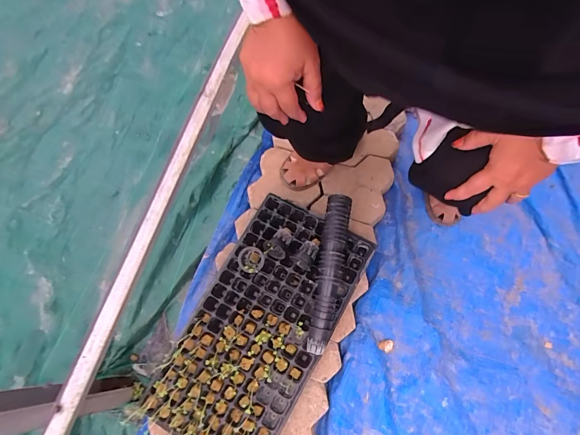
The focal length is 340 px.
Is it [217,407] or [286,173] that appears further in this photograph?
[286,173]

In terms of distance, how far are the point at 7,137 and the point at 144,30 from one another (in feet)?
1.68

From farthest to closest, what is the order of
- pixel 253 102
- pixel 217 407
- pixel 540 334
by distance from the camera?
pixel 540 334 → pixel 217 407 → pixel 253 102

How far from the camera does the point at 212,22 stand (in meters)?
1.10

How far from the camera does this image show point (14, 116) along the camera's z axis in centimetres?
109.6

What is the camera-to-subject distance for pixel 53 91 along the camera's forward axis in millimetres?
1105

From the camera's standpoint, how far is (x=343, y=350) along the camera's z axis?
2.435 feet

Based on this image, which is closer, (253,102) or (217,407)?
(253,102)

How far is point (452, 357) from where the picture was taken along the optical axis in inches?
28.48

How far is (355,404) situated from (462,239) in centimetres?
46.8

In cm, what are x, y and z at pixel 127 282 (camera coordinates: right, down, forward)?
(-28.5, 11.6, 61.2)

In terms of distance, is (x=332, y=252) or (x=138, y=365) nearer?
(x=332, y=252)

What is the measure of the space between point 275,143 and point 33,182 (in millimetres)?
648

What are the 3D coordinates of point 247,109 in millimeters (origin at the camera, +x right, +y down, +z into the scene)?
(-113, -287, 964)

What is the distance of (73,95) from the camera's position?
108.6 centimetres

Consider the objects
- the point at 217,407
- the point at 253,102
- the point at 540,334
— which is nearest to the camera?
the point at 253,102

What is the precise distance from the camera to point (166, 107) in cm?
99.5

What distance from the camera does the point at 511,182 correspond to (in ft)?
1.39

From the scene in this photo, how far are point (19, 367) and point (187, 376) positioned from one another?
1.304 feet

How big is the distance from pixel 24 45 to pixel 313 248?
117.7 centimetres

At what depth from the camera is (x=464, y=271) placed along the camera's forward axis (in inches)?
31.67

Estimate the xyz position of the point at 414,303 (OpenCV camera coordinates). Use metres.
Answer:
(0.278, 0.192, 0.738)

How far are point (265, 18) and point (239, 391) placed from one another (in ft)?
2.06
